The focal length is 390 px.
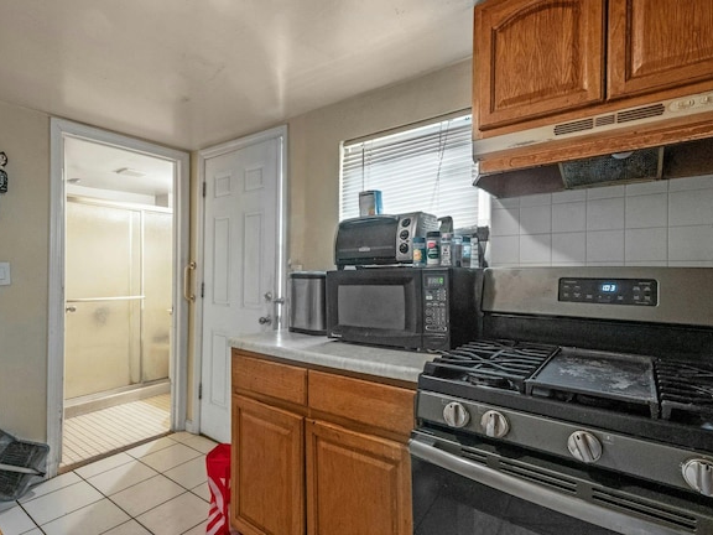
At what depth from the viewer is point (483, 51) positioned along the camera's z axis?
4.39ft

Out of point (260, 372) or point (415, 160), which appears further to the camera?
point (415, 160)

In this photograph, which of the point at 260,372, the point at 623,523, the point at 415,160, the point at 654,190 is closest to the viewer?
the point at 623,523

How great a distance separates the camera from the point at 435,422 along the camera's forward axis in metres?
1.02

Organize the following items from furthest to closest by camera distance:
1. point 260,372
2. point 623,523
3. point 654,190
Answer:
point 260,372 > point 654,190 > point 623,523

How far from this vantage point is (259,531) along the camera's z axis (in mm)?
1537

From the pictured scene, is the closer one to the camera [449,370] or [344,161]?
[449,370]

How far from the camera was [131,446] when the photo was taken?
8.75ft

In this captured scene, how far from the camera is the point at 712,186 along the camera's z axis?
1236 mm

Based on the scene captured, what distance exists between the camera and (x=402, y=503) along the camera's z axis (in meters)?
1.17

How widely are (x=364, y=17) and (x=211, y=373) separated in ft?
7.85

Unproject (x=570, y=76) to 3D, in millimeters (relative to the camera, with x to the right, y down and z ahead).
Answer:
(628, -563, 1183)

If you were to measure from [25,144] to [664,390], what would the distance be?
3.02 m

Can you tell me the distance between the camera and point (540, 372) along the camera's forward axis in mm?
1025

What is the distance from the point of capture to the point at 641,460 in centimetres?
76

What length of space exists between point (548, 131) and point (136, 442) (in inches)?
122

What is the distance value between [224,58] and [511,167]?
51.0 inches

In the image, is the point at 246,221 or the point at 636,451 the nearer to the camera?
the point at 636,451

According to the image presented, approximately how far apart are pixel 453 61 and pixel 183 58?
46.3 inches

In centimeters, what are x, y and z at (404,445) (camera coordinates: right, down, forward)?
(14, 53, 117)

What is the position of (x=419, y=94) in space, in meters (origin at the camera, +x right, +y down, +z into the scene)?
(0.29, -0.82, 1.88)

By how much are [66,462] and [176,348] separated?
3.02ft

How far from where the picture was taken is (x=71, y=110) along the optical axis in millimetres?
2218
